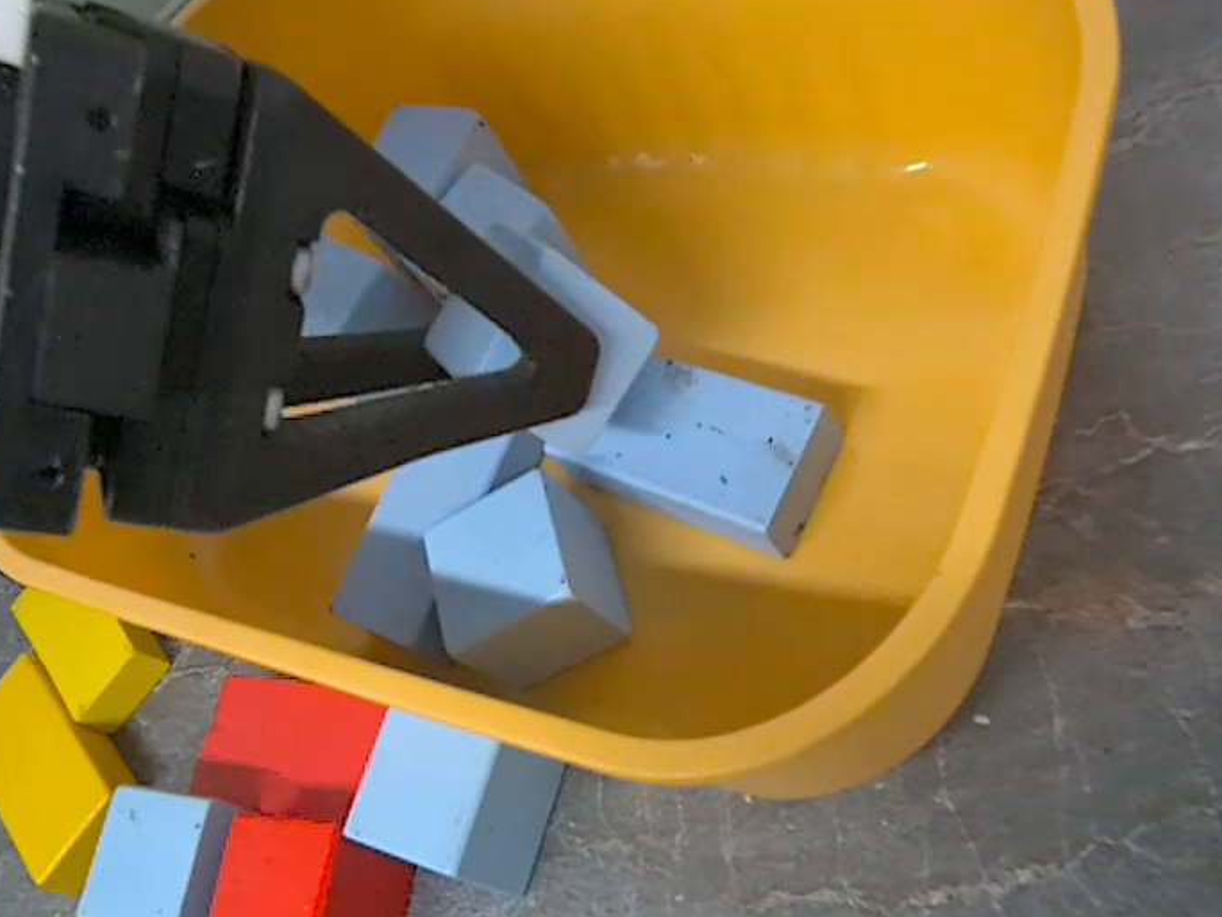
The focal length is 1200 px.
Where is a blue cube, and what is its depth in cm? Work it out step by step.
Location: (458, 798)
Opposite edges: (365, 775), (546, 832)
Span in pixels = sqrt((546 - 365)^2 + (832 - 775)^2) = 190 px
Physical span: about 3.9 cm
Depth = focal length * physical span / span in pixels = 1200 * 3.9 / 190 = 24.6 cm
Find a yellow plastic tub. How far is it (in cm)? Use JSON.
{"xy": [790, 83], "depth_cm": 27.2}
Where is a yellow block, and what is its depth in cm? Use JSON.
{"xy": [100, 671], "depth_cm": 31.6}
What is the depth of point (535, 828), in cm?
25.3
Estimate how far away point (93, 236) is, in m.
0.170
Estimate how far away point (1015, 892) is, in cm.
21.6
